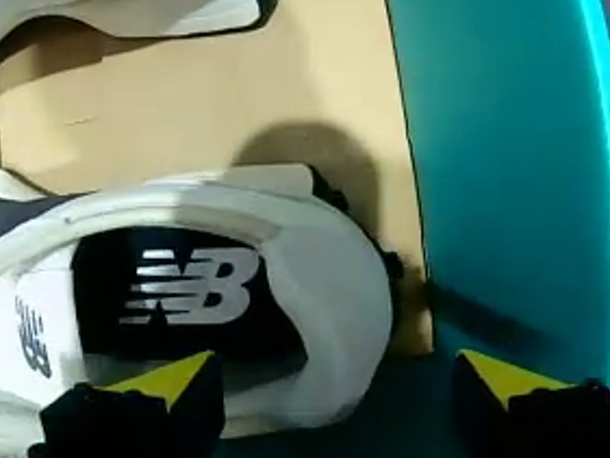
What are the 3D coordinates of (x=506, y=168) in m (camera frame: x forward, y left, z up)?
(0.132, -0.062, 0.018)

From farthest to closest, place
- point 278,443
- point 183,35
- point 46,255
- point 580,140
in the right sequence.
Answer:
point 183,35 > point 278,443 > point 46,255 > point 580,140

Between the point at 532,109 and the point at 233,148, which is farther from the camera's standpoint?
the point at 233,148

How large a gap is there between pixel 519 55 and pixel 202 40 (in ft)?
0.481

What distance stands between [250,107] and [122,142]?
0.209 feet

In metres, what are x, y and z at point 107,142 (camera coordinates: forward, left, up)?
(0.203, 0.095, 0.040)

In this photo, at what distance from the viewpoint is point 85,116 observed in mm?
200

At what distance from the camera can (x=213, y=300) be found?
16.7 cm

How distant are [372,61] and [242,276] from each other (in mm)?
121

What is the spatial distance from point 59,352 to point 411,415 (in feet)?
0.437

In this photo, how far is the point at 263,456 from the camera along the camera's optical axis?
0.523ft

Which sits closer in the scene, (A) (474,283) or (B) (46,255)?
(B) (46,255)

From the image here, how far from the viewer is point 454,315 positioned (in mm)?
199

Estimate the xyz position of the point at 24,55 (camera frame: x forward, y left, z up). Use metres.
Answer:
(0.193, 0.146, 0.085)

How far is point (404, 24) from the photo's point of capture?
19.1cm

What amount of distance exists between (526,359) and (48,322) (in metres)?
0.148

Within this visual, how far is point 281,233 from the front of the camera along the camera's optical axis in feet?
0.394

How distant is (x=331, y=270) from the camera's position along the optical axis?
12.2 cm

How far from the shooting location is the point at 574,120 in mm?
95

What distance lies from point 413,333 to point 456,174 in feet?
0.306

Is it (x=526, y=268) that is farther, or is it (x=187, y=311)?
(x=187, y=311)

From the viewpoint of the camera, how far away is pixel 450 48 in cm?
15.3

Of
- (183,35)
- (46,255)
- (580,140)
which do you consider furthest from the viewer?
(183,35)
